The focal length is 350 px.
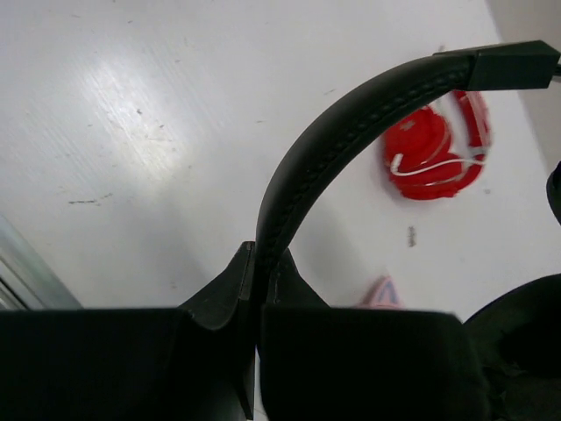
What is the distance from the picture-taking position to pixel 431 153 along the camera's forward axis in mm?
412

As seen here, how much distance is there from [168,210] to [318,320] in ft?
1.196

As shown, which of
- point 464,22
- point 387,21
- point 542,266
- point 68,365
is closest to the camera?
point 68,365

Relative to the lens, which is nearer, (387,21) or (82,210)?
(82,210)

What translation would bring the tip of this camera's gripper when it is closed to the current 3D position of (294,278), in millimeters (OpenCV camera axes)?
(10, 3, -45)

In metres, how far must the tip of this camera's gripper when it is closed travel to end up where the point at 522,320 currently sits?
0.121

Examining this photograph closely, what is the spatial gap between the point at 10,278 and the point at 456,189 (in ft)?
1.787

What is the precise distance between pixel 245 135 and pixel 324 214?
0.142 meters

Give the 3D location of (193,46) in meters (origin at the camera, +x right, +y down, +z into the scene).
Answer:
(-0.095, -0.182, 0.373)

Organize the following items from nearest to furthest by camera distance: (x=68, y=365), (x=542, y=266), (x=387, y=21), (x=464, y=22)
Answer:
(x=68, y=365), (x=387, y=21), (x=464, y=22), (x=542, y=266)

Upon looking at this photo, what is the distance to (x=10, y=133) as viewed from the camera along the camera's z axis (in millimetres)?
319

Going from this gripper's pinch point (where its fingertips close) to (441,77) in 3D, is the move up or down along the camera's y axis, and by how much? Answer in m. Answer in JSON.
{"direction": "up", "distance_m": 0.055}

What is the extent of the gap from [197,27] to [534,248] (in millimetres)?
652

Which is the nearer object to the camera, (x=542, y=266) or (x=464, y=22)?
(x=464, y=22)

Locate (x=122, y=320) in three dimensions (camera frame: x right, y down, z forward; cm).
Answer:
(-1.6, 1.1, 3.4)

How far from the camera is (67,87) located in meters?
0.332

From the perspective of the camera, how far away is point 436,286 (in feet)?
1.737

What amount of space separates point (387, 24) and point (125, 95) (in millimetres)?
352

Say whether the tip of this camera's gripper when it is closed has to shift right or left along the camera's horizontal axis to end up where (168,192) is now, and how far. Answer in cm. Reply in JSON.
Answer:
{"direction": "left", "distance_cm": 11.6}

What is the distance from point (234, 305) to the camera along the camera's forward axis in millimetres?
84

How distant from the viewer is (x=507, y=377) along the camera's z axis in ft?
0.486

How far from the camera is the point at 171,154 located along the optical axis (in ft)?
1.223

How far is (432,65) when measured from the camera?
0.096 metres

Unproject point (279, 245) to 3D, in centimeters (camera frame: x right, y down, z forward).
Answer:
(0.0, 1.0, 11.2)

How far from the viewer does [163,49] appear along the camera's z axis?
14.26 inches

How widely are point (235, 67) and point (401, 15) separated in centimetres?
25.6
